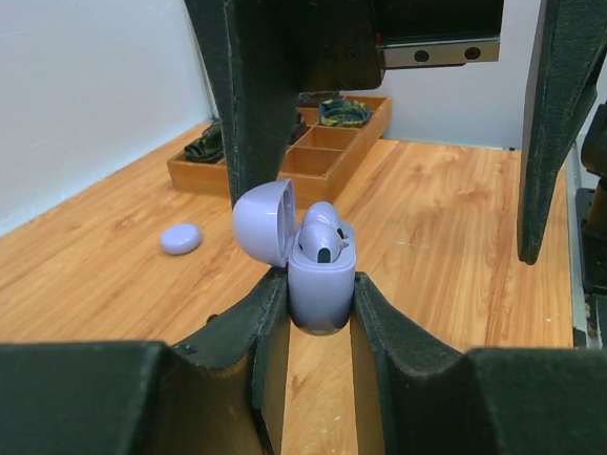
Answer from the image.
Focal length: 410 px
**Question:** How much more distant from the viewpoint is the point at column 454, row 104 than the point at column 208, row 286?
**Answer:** 29.0 cm

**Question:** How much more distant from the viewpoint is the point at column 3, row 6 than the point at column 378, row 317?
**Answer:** 47.7 cm

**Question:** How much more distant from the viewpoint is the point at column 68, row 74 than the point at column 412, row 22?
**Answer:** 50.8 cm

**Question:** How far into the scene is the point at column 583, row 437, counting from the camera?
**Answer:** 2.9 cm

